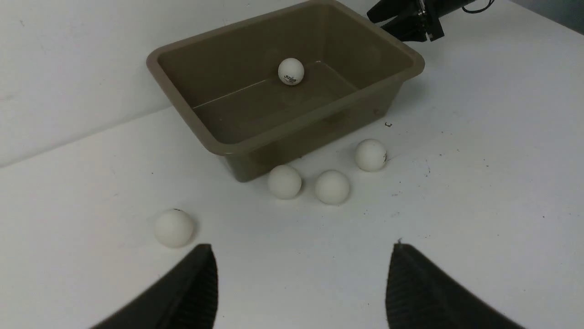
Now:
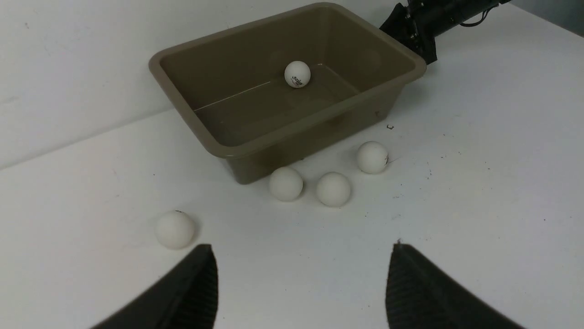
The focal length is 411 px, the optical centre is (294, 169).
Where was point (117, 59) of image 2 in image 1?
[115, 57]
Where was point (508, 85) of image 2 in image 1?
[507, 82]
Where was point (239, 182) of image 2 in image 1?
[238, 179]
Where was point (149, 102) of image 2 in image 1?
[147, 100]
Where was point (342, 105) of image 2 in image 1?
[341, 103]
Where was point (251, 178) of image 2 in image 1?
[250, 176]
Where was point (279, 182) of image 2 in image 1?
[278, 180]
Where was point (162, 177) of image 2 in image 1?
[160, 176]
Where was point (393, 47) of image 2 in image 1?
[391, 44]
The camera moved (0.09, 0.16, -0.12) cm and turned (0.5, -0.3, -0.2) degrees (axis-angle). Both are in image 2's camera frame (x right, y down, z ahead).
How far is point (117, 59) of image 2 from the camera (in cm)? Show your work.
Match in image 1: (115, 57)
Lens distortion: small
Corrected for the turn = (115, 57) rotated by (-0.5, 0.3, 0.2) degrees = (118, 60)
Disparity in x = 118 - 117 = 1 px, too small to triangulate
Depth ≈ 51.7 cm
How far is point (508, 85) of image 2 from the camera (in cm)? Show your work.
Match in image 1: (507, 82)
Lens distortion: small
Corrected for the turn = (507, 82) rotated by (-0.5, 0.3, 0.2) degrees = (510, 86)
Disparity in x = 510 - 508 = 2 px, too small to triangulate
Depth ≈ 68.3 cm
